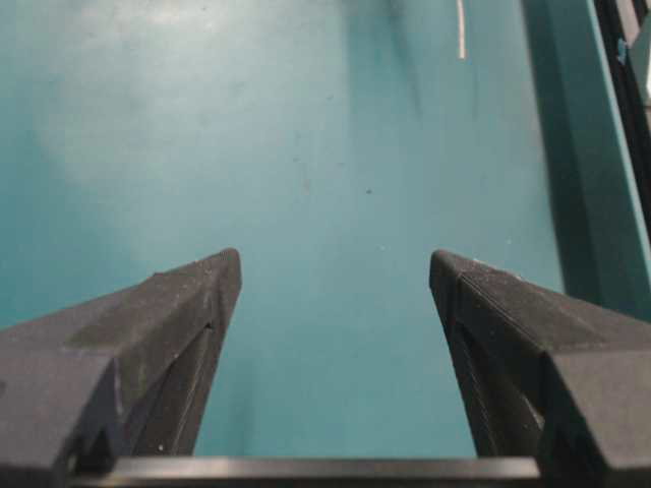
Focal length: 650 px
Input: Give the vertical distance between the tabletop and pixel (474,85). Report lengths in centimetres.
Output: 0 cm
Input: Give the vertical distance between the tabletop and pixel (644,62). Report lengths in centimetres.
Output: 4 cm
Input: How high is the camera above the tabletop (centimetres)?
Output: 23 cm
